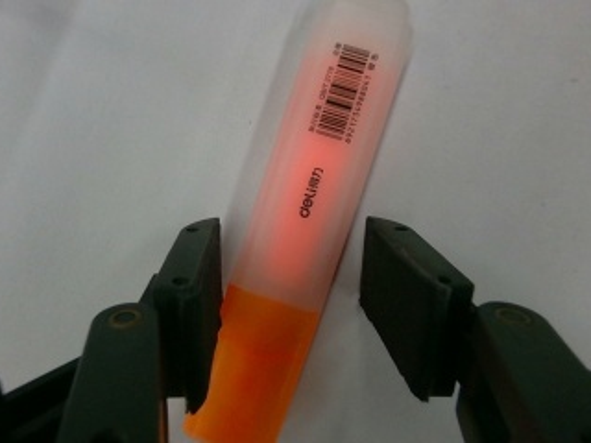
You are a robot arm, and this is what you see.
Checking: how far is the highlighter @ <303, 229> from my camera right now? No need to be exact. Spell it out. Ten centimetres
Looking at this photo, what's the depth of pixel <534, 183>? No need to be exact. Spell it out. Twelve centimetres
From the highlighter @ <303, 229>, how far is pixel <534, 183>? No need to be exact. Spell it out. Seven centimetres
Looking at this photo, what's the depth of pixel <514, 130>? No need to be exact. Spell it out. Twelve centimetres
